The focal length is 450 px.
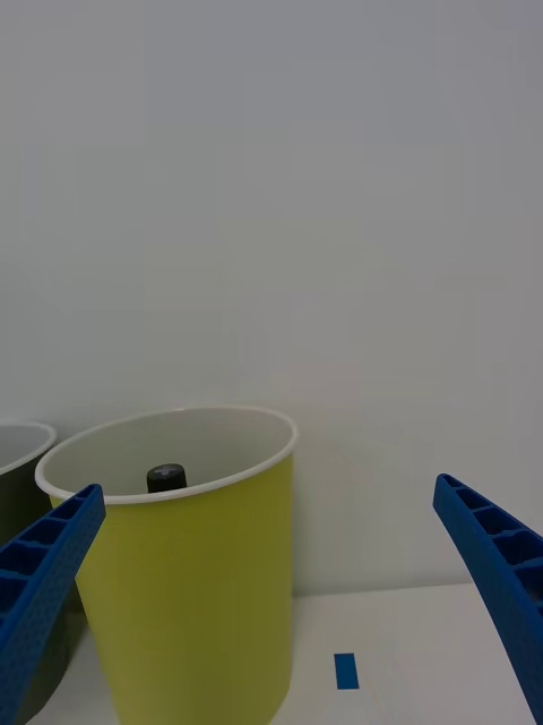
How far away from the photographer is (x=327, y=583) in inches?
20.20

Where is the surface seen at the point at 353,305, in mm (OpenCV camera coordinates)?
(83, -58, 443)

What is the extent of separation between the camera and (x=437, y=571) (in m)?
0.505

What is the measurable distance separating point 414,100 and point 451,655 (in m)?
0.513

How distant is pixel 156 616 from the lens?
0.302m

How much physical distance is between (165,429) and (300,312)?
18.3 centimetres

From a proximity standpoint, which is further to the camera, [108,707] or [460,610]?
[460,610]

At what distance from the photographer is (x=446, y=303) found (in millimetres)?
439

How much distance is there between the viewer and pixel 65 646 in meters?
0.430

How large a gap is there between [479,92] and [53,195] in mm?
410

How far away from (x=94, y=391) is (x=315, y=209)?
0.293 meters

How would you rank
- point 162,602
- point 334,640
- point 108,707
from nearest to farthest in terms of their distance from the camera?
point 162,602 < point 108,707 < point 334,640

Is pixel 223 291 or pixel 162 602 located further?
pixel 223 291

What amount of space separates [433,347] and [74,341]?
1.212 ft

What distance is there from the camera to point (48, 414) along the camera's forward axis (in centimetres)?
47.4

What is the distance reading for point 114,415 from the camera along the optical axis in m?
0.473

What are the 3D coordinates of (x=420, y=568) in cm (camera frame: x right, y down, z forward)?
(17.2, 23.4, 50.5)

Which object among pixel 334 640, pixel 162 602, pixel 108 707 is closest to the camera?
pixel 162 602

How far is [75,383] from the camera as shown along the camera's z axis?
46.7 centimetres

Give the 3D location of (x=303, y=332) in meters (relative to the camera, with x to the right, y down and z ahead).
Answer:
(0.034, -0.031, 0.450)

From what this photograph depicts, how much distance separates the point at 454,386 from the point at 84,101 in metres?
0.455

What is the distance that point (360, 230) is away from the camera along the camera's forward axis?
427 millimetres

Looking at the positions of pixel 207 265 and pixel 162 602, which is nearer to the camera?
pixel 162 602
